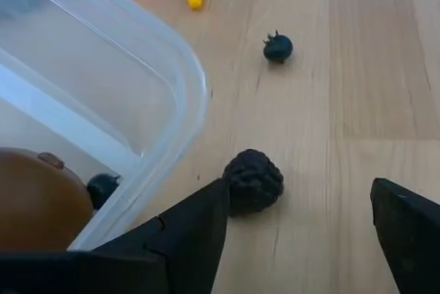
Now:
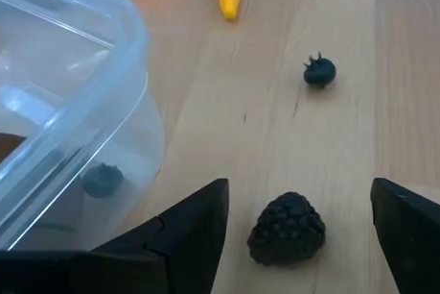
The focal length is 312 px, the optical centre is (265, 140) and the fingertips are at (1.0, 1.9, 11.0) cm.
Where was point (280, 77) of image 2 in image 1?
[243, 55]
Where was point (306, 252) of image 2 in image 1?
[267, 200]
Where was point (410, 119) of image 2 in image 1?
[361, 83]
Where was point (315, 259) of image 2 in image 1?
[276, 207]
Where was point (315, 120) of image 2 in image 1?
[276, 90]
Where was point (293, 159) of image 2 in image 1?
[256, 124]
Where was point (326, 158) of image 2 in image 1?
[286, 121]
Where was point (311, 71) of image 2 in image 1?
[269, 47]
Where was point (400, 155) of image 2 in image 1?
[352, 115]
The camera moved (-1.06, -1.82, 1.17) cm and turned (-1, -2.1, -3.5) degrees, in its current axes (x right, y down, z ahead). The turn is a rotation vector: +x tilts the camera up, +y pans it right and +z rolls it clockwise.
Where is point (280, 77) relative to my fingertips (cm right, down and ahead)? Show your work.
Match in image 1: (243, 55)
Lens distortion: small
With the camera's turn undone = (243, 55) rotated by (1, 2.1, 3.5) degrees = (260, 48)
Shift in y = 48 - 77 = -29 px
Pixels from centre = 48 - 140 = -92 px
Depth = (focal length * move down - pixels from centre * move ahead) / shift = (312 * (-1.82) - (-92) * 1.17) / (-29) = (-567.84 - (-107.64)) / (-29) = -460.2 / (-29) = 15.9 cm
Right of the camera = (x - centre x) * depth / focal length = (280 - 265) * 15.9 / 312 = 0.8 cm
Down from the camera = (y - centre y) * depth / focal length = (77 - 140) * 15.9 / 312 = -3.2 cm
Offset = (right, down, depth) - fingertips = (0.8, -3.2, 15.9) - (1.0, 1.9, 11.0) = (-0.2, -5.1, 4.9) cm
Is that point where the fingertips would close? no
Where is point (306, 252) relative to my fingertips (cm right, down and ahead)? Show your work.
Match in image 1: (267, 200)
Lens distortion: small
With the camera's turn undone = (267, 200) rotated by (1, 2.1, 3.5) degrees = (275, 195)
Shift in y = 195 - 252 = -57 px
Pixels from centre = 195 - 140 = 55 px
Depth = (focal length * move down - pixels from centre * move ahead) / shift = (312 * (-1.82) - 55 * 1.17) / (-57) = (-567.84 - 64.35) / (-57) = -632.19 / (-57) = 11.1 cm
Right of the camera = (x - centre x) * depth / focal length = (306 - 265) * 11.1 / 312 = 1.5 cm
Down from the camera = (y - centre y) * depth / focal length = (252 - 140) * 11.1 / 312 = 4.0 cm
Offset = (right, down, depth) - fingertips = (1.5, 4.0, 11.1) - (1.0, 1.9, 11.0) = (0.5, 2.1, 0.1) cm
Is that point where the fingertips would close? no
